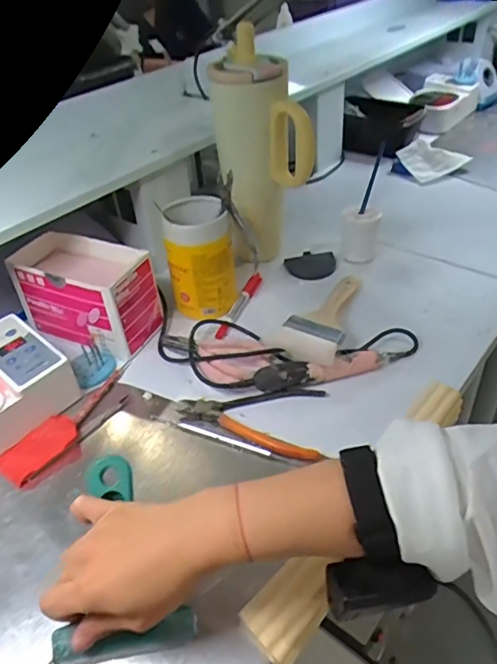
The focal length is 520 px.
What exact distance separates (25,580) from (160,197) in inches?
18.51

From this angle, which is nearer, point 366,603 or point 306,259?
point 366,603

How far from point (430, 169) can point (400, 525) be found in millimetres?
714

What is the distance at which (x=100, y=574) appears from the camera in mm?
345

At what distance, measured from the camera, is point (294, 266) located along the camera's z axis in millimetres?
730

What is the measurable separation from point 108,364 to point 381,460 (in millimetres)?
370

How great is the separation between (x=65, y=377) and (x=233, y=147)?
0.33m

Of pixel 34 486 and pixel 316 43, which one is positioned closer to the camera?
pixel 34 486

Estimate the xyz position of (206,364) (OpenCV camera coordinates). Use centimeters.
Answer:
(-4.6, 3.7, 58.2)

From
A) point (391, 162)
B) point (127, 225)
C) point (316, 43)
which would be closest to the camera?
point (127, 225)

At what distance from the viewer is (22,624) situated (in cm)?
39.7

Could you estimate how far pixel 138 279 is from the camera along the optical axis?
58.7 cm

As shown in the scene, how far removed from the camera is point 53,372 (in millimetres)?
544

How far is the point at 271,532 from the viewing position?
13.07 inches

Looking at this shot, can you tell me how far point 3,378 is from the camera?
1.718ft

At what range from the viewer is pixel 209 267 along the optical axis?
0.62 metres

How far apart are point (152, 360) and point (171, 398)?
69mm

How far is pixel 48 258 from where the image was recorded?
663 mm

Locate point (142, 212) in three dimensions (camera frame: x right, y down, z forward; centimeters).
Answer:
(-14.0, -15.8, 69.5)

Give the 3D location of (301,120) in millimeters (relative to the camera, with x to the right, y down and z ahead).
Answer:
(61, -243, 603)

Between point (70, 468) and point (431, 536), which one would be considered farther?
point (70, 468)

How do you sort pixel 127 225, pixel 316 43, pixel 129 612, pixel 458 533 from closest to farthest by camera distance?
pixel 458 533
pixel 129 612
pixel 127 225
pixel 316 43

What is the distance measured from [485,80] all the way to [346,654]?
3.360 ft
